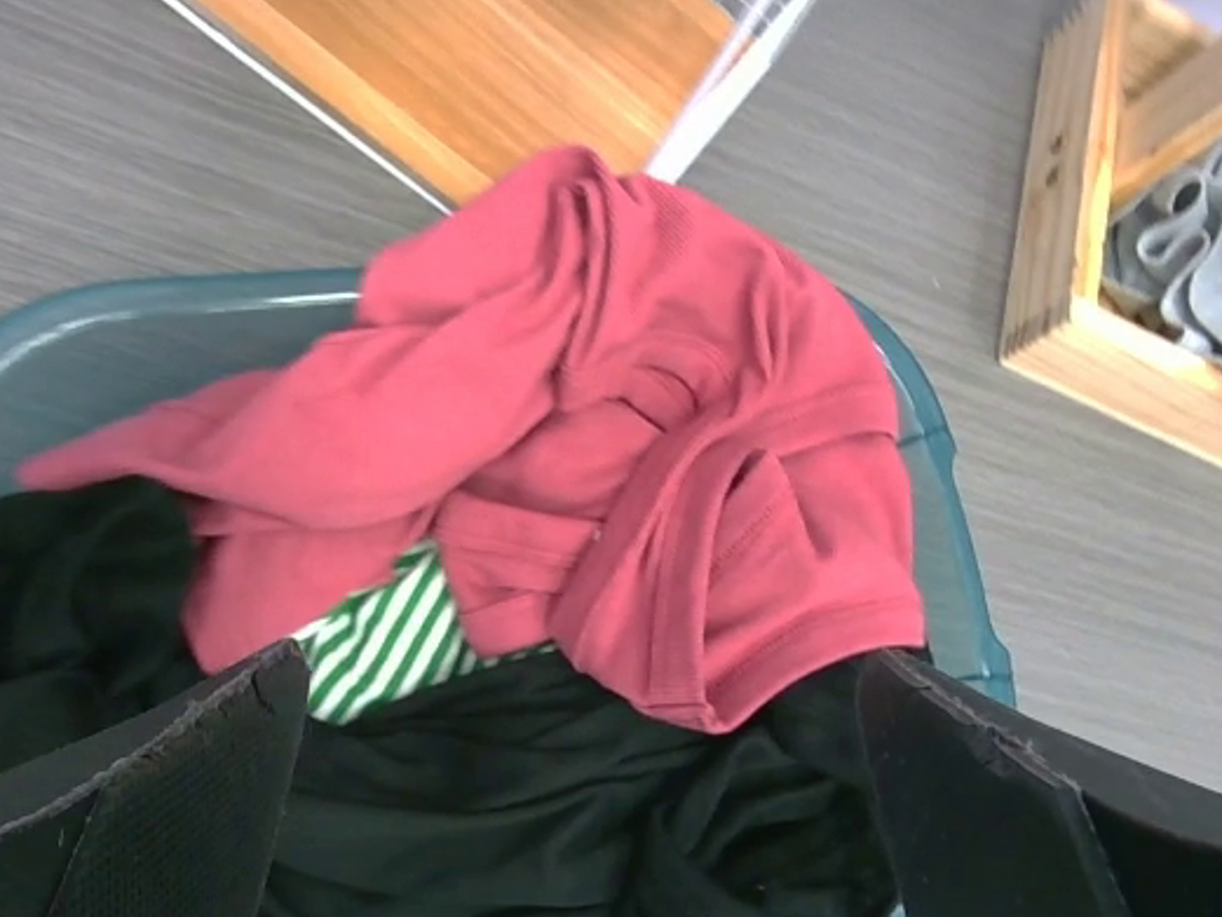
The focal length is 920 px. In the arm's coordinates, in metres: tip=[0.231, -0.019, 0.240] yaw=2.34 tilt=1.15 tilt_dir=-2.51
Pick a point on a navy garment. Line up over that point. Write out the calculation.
Navy garment: at (498, 817)
Spot straight below the gripper: (436, 733)
Gap right in the picture ≈ 0.017 m
Gap up in the picture ≈ -0.028 m
Picture right, in the arm's axes = (cos(yaw), sin(yaw)) = (cos(2.34), sin(2.34)) = (-0.696, 0.718)
Picture up, in the arm's axes = (-sin(yaw), cos(yaw)) = (-0.718, -0.696)
Move = gap right × picture right + gap up × picture up = 0.017 × (-0.696, 0.718) + (-0.028) × (-0.718, -0.696) = (0.008, 0.032) m
Target = tip + move = (0.231, -0.019) + (0.008, 0.032) = (0.239, 0.013) m
Length of the move = √(0.008² + 0.032²) = 0.033 m
Lined up before moving (within 0.02 m)? 0.033 ≥ 0.02, so no
